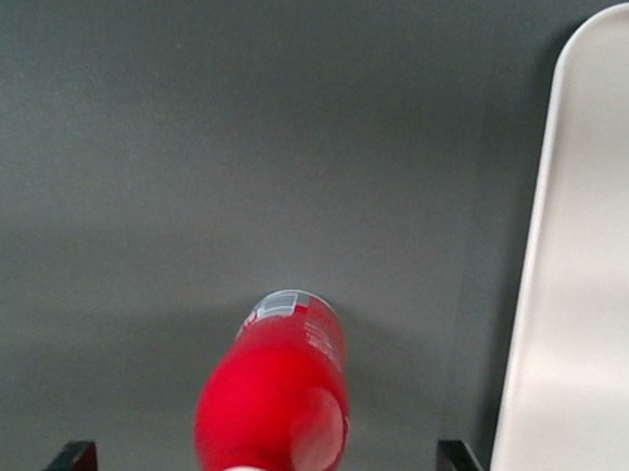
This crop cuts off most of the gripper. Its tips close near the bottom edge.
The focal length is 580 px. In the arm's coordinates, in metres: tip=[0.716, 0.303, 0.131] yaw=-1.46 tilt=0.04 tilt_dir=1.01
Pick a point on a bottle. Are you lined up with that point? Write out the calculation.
Bottle: pixel (271, 425)
Where the gripper would land: (260, 451)
Gap right in the image ≈ 0.003 m
Gap up in the image ≈ 0.009 m
Image right, in the arm's axes = (cos(yaw), sin(yaw)) = (cos(-1.46), sin(-1.46)) = (0.111, -0.994)
Image up, in the arm's axes = (-sin(yaw), cos(yaw)) = (0.994, 0.111)
Move = gap right × image right + gap up × image up = 0.003 × (0.111, -0.994) + 0.009 × (0.994, 0.111) = (0.009, -0.002) m
Goal = tip + move = (0.716, 0.303) + (0.009, -0.002) = (0.725, 0.301) m
Length of the move = √(0.009² + (-0.002)²) = 0.009 m
Lined up (within 0.02 m)? 0.009 < 0.02, so yes
